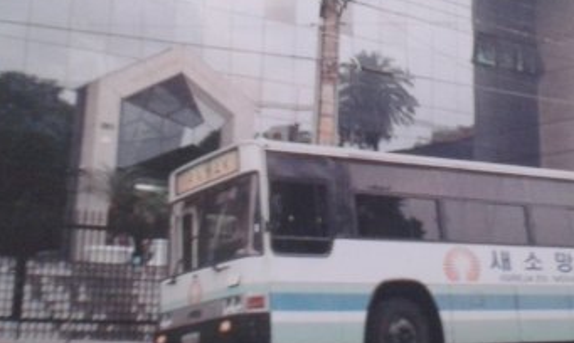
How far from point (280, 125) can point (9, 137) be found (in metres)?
7.23

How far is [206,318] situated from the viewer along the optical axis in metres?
9.75

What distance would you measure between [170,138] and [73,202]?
3297mm

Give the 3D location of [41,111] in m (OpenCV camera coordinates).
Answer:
(-6.20, -1.53, 21.03)

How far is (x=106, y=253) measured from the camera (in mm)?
15520

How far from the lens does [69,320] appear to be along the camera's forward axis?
12815mm

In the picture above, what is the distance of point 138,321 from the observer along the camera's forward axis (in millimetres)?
14987

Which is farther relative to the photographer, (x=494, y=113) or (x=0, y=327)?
(x=494, y=113)

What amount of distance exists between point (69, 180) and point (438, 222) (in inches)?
512

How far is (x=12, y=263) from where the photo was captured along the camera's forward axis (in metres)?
14.2

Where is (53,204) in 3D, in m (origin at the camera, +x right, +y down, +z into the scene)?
(-5.82, 0.80, 20.83)

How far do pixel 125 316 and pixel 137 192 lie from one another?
609 cm

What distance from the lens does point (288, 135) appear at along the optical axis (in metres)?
23.3

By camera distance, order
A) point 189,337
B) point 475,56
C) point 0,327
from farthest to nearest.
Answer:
point 475,56 → point 0,327 → point 189,337

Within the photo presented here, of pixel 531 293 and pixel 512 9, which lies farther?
pixel 512 9

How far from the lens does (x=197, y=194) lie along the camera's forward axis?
1072cm

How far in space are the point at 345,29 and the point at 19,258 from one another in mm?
13806

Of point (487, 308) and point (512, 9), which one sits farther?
point (512, 9)

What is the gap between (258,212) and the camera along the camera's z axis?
31.0 feet

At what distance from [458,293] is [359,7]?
16554 mm

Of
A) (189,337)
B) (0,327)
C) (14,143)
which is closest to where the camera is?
(189,337)

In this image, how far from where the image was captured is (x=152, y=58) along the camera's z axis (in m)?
22.3

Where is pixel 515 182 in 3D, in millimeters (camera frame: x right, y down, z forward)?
(3316, 162, 11429)
